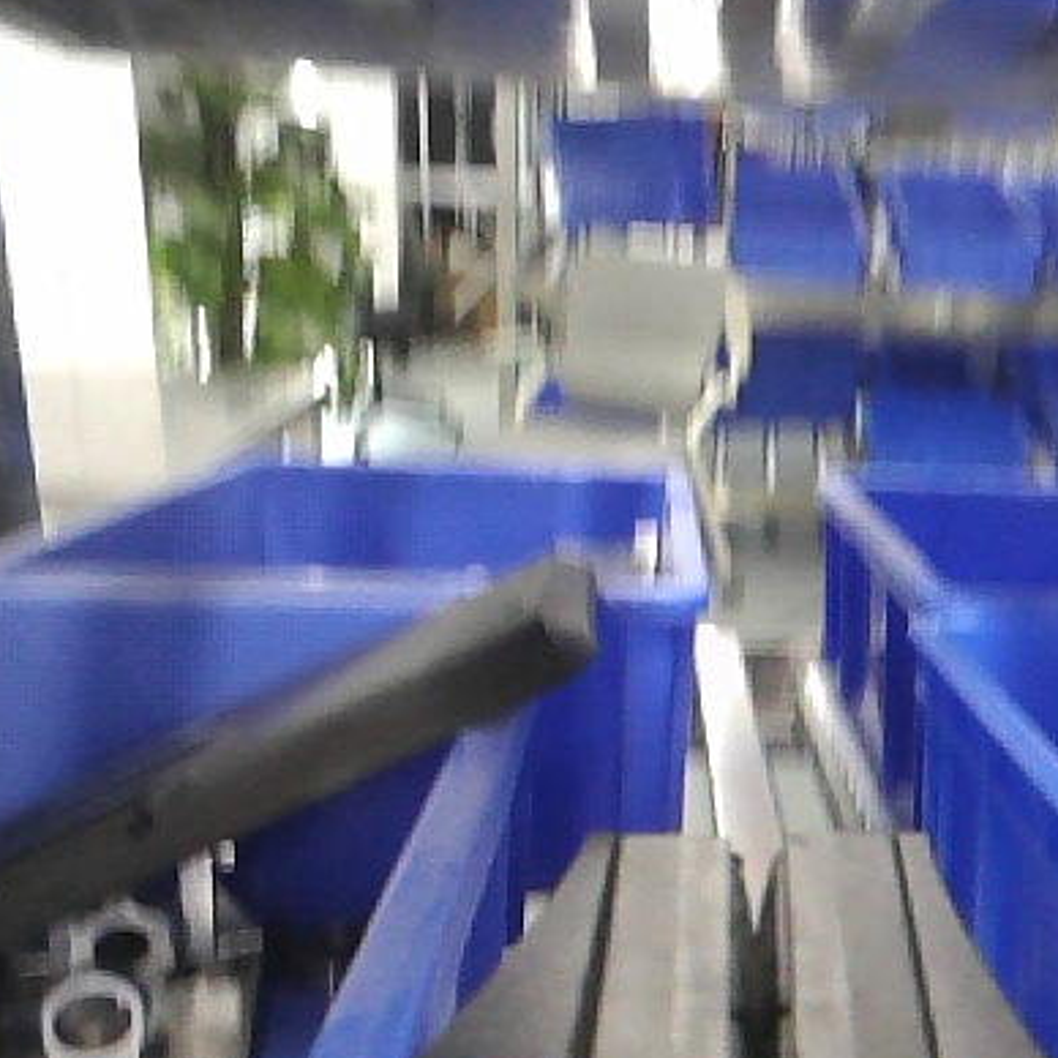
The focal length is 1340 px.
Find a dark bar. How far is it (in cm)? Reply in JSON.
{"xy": [246, 764], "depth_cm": 48.5}
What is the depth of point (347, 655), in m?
0.504
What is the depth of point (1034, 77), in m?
0.873
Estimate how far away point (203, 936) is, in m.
0.536
